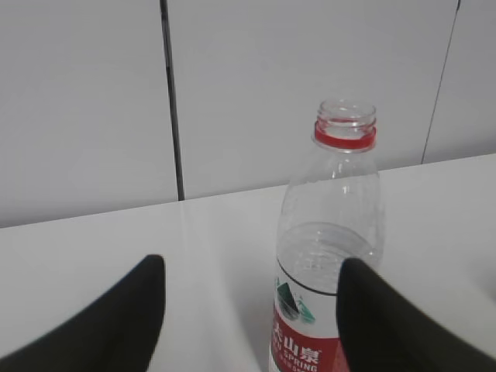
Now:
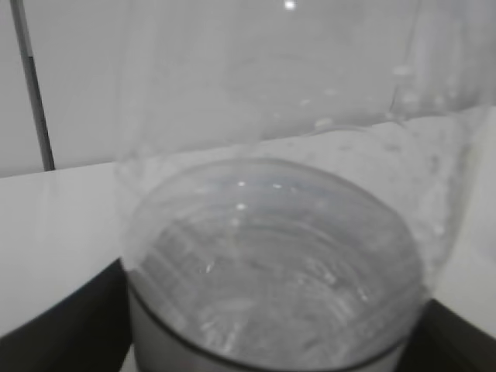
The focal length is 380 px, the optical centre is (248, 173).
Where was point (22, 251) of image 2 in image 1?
[178, 249]
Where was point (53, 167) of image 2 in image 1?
[183, 198]
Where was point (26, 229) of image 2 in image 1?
[177, 237]
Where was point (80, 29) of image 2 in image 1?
[205, 118]
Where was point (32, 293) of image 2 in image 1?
[188, 272]
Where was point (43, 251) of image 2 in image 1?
[189, 250]
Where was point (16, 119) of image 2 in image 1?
[166, 170]
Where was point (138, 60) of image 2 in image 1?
[237, 132]
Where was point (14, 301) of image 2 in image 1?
[180, 275]
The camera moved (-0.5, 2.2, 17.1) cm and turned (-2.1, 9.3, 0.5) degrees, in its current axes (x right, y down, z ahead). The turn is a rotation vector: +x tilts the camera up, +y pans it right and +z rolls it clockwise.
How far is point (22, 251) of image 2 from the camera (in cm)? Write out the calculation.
In image 1: (178, 249)
Lens distortion: small
Corrected for the turn = (178, 249) rotated by (2.1, -9.3, -0.5) degrees = (113, 239)
Parallax in x = 113 - 22 = 91 px
Pixels from centre = 113 - 248 = -135 px
Depth = (focal length * move right - pixels from centre * move ahead) / parallax = (380 * (-0.5) - (-135) * 17.1) / 91 = (-190 - (-2308.5)) / 91 = 2118.5 / 91 = 23.3 cm
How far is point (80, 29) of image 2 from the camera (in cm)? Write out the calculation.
In image 1: (205, 118)
Lens distortion: small
Corrected for the turn = (205, 118) rotated by (2.1, -9.3, -0.5) degrees = (140, 102)
Parallax in y = 102 - 29 = 73 px
Pixels from centre = 102 - 173 = -71 px
Depth = (focal length * move down - pixels from centre * move ahead) / parallax = (380 * 2.2 - (-71) * 17.1) / 73 = (836 - (-1214.1)) / 73 = 2050.1 / 73 = 28.1 cm
